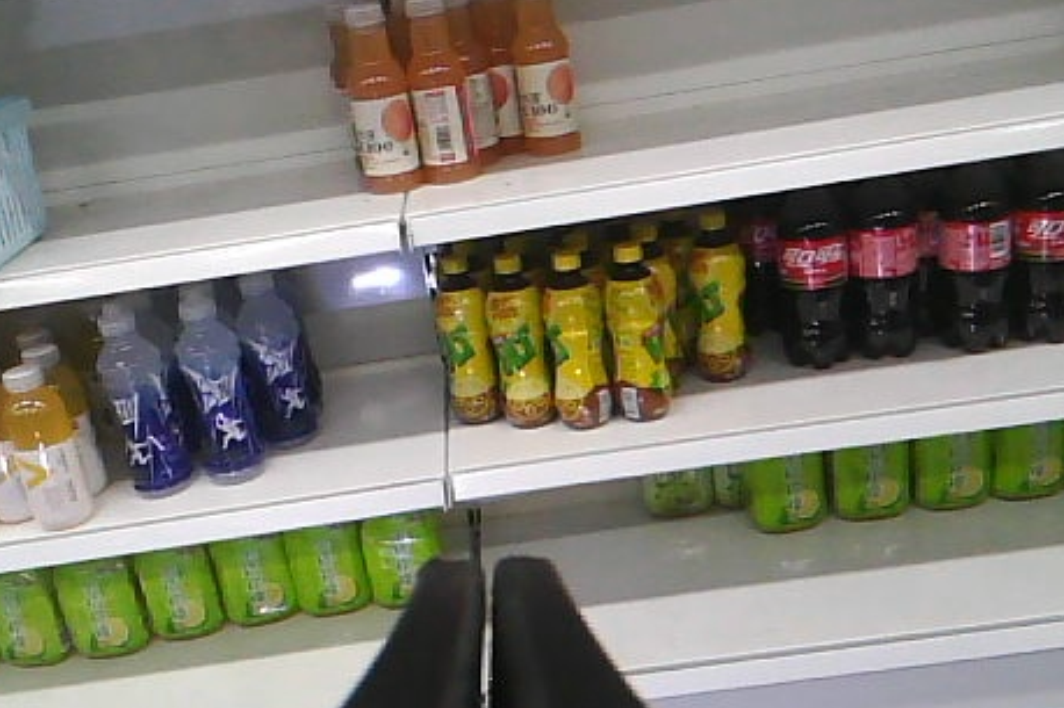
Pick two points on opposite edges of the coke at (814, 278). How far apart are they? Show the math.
Physical size: about 7.3 cm
Opposite edges: (781, 278), (846, 278)
Size in pixels = 846 - 781 = 65 px
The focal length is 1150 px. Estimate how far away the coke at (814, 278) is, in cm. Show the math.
Distance = focal length * physical size / size in pixels = 1150 * 7.3 / 65 = 129.2 cm
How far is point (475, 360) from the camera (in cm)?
134.2
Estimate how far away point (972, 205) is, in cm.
129.1
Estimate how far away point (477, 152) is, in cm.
128.8
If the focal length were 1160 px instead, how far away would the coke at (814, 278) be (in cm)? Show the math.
Distance = focal length * physical size / size in pixels = 1160 * 7.3 / 65 = 130.3 cm
